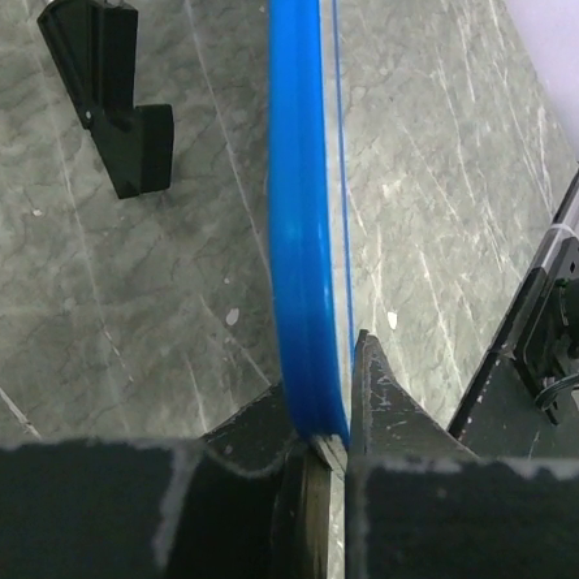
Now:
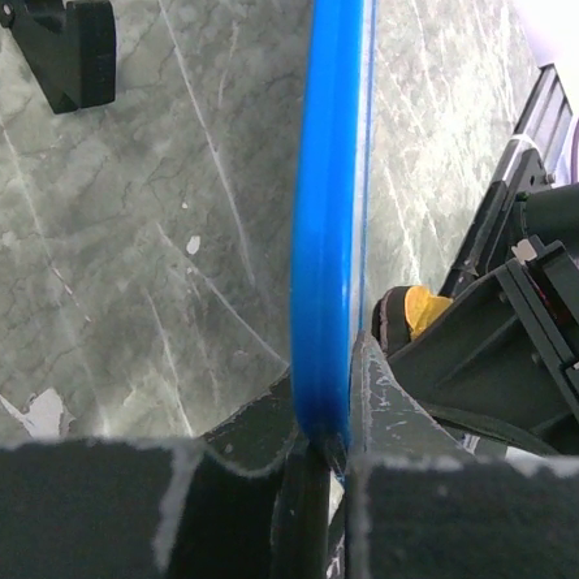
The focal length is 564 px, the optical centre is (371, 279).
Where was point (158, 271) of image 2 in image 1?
[198, 339]
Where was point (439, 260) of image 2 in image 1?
[474, 343]
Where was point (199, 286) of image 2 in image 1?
[235, 355]
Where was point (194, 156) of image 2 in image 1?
[238, 237]
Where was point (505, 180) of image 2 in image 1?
[544, 267]
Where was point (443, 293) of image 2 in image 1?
[479, 376]
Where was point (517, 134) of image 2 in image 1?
[556, 224]
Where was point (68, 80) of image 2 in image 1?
[131, 170]
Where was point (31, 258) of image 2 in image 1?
[87, 321]
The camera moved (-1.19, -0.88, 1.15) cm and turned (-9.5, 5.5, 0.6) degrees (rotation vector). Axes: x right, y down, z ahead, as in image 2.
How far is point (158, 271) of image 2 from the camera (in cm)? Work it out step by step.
Same point in image 1: (198, 339)
Lens distortion: small
With the camera's turn undone = (198, 339) rotated by (9.5, -5.5, -0.6) degrees = (138, 248)
Shift in y = 248 - 271 = -23 px
Pixels from centre = 248 - 279 = -31 px
Depth = (focal length * move down - pixels from centre * move ahead) / shift = (564 * (-0.88) - (-31) * 1.15) / (-23) = (-496.32 - (-35.65)) / (-23) = -460.67 / (-23) = 20.0 cm
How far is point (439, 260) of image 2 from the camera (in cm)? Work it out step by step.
Same point in image 1: (474, 343)
Lens distortion: small
With the camera's turn undone = (474, 343) rotated by (9.5, -5.5, -0.6) degrees = (419, 248)
Shift in x = 419 - 439 = -20 px
Pixels from centre = 419 - 371 = 48 px
Depth = (focal length * move right - pixels from centre * move ahead) / shift = (564 * (-1.19) - 48 * 1.15) / (-20) = (-671.16 - 55.2) / (-20) = -726.36 / (-20) = 36.3 cm
